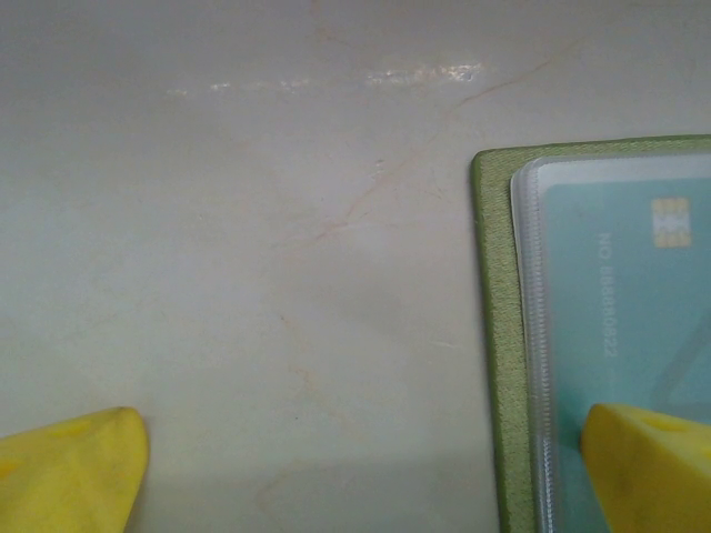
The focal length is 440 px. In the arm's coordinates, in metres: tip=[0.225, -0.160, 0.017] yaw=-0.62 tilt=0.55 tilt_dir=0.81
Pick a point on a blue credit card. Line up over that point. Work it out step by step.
Blue credit card: pixel (628, 243)
Where the gripper would land: (362, 424)
Gap right in the picture ≈ 0.060 m
Gap up in the picture ≈ 0.039 m
Picture right, in the arm's axes = (cos(yaw), sin(yaw)) = (cos(-0.62), sin(-0.62)) = (0.814, -0.581)
Picture up, in the arm's axes = (-sin(yaw), cos(yaw)) = (0.581, 0.814)
Move = gap right · picture right + gap up · picture up = 0.060 · (0.814, -0.581) + 0.039 · (0.581, 0.814) = (0.071, -0.003) m
New position = tip + move = (0.225, -0.160) + (0.071, -0.003) = (0.296, -0.163) m
Distance to move = √(0.071² + (-0.003)²) = 0.071 m
Lined up before the move (within 0.02 m)? 0.071 ≥ 0.02, so no
